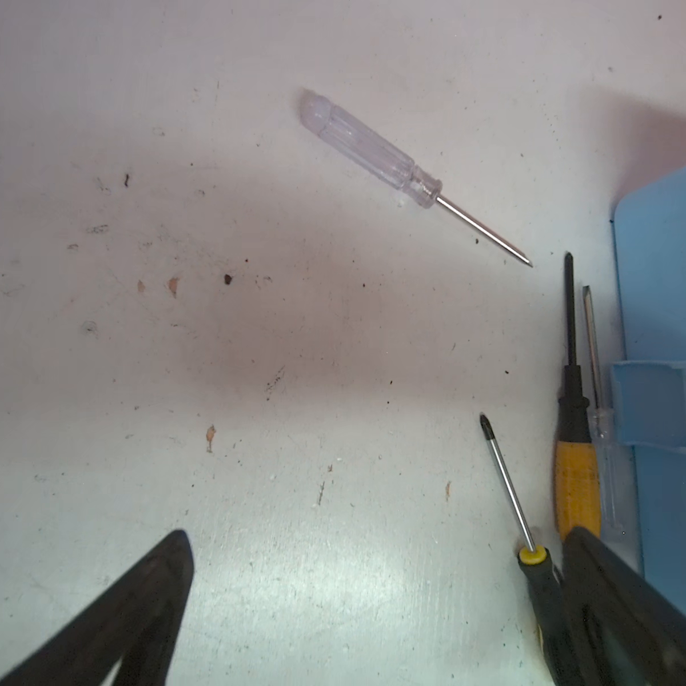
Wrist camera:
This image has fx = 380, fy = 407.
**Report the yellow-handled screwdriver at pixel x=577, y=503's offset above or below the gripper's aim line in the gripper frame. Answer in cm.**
8.4 down

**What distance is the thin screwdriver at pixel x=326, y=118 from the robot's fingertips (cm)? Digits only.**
18.6

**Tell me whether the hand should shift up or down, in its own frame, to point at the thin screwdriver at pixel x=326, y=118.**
up

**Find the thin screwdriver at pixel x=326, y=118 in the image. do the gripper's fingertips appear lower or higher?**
lower

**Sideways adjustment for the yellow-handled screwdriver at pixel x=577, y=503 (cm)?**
11.4 right

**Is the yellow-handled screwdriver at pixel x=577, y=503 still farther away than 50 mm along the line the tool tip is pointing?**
yes

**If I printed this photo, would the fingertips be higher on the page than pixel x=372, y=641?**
yes

